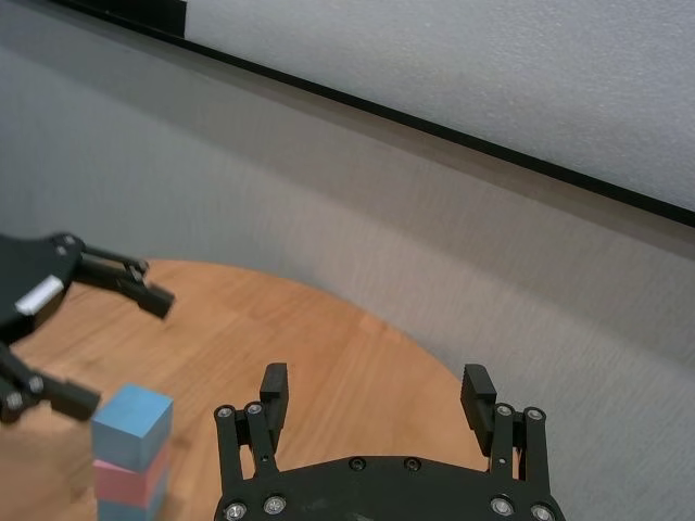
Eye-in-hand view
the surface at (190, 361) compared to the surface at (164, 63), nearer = The surface at (190, 361)
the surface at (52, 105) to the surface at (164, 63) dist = 14 in
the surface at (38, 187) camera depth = 38 in
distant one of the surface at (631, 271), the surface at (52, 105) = The surface at (52, 105)
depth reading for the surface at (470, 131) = 16 in
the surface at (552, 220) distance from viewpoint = 16 in
